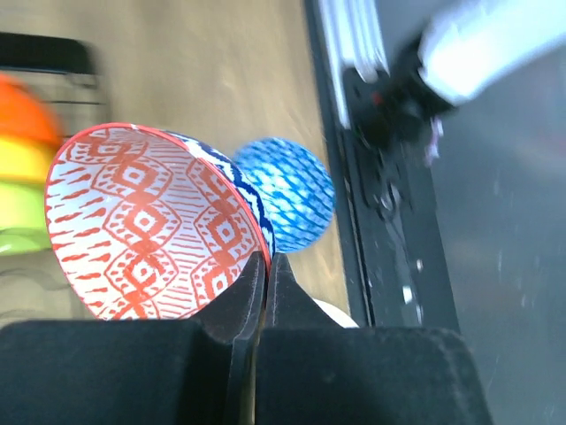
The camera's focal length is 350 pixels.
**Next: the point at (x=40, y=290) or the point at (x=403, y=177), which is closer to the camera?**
the point at (x=40, y=290)

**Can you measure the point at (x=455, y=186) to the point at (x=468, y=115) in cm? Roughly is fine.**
about 12 centimeters

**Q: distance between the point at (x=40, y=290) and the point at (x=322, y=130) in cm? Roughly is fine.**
about 35 centimeters

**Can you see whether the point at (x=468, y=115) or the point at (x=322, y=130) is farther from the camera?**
the point at (x=468, y=115)

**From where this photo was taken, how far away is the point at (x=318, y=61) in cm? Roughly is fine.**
about 47 centimeters

